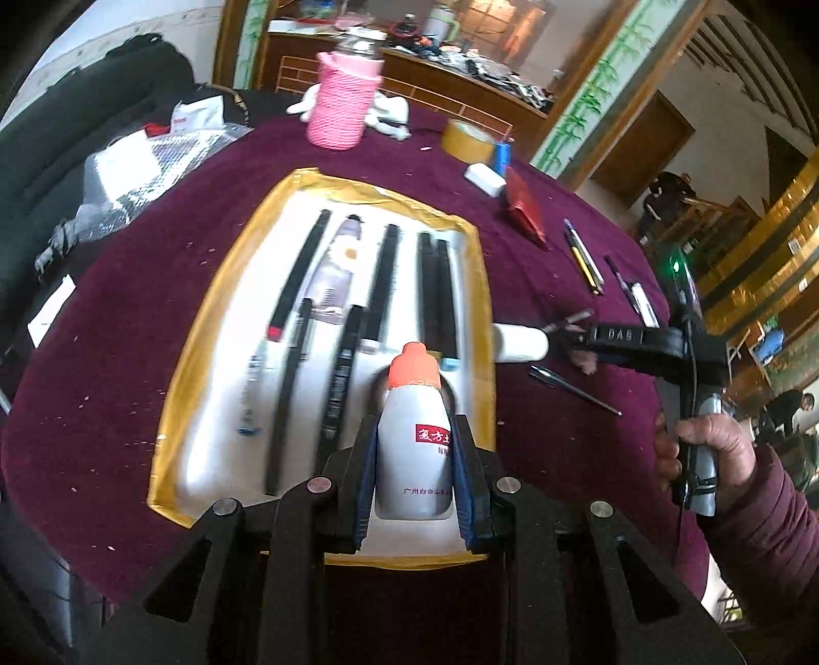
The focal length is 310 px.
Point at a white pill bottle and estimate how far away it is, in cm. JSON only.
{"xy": [413, 469], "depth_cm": 9.3}
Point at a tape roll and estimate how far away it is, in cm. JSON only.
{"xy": [465, 141], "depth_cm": 45.6}
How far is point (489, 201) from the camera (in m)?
0.42
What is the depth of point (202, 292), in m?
0.20
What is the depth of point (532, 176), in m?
0.57
